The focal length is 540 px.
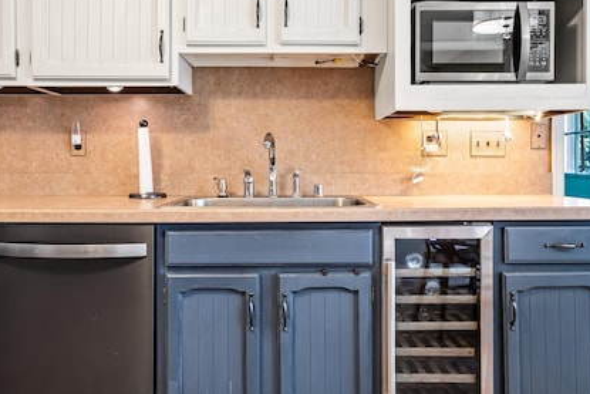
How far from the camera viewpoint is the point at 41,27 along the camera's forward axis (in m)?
2.12

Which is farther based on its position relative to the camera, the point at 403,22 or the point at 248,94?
the point at 248,94

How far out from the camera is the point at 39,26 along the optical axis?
212cm

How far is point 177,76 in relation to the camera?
85.2 inches

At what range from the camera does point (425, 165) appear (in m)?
2.52

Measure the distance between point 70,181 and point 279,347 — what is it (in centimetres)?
130

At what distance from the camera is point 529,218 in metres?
1.88

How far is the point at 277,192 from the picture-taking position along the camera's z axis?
2.52m

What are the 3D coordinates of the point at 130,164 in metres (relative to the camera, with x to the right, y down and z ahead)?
(-0.77, -0.15, 2.52)

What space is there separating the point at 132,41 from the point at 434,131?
1374 mm

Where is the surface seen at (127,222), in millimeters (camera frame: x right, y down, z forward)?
(-572, 86, 1857)

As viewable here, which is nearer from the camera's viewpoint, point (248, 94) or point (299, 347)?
point (299, 347)

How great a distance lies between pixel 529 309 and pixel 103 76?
181cm

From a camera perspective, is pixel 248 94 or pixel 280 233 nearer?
pixel 280 233

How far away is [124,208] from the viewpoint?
1.92m

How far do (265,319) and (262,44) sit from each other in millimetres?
1057

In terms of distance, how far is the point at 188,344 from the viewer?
6.23 ft

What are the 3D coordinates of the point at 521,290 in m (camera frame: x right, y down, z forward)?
(0.78, 0.32, 1.90)

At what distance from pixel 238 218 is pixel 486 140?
1.31m

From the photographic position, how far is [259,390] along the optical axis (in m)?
1.92

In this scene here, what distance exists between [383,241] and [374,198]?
48 centimetres
